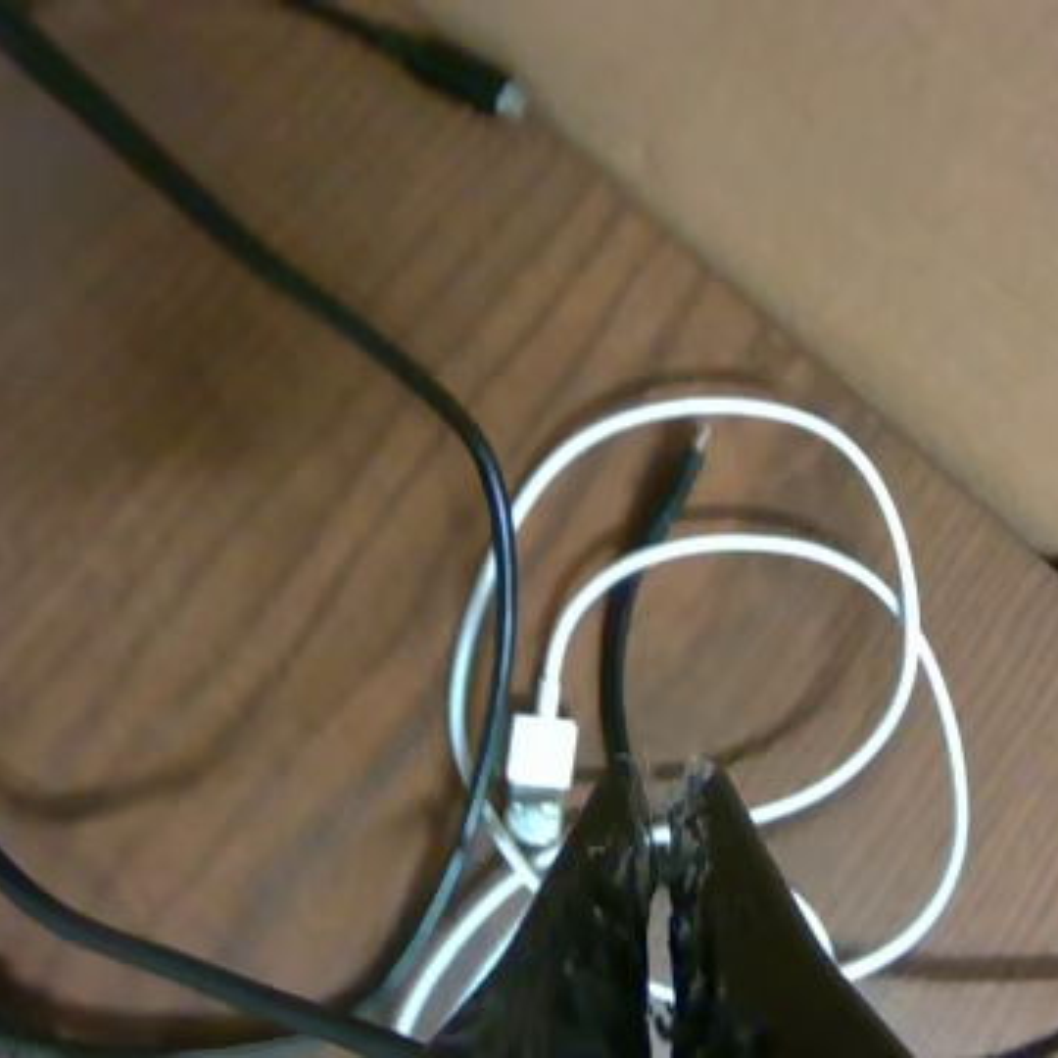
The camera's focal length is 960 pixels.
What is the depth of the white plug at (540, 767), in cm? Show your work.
True size ~ 2.8 cm
Edges: (532, 847), (545, 719)
Apparent size = sqrt((545 - 532)**2 + (847 - 719)**2) = 129 px
Depth = focal length * true size / apparent size = 960 * 2.8 / 129 = 20.8 cm
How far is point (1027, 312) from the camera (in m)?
0.185
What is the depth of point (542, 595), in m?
0.215
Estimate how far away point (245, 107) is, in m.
0.217
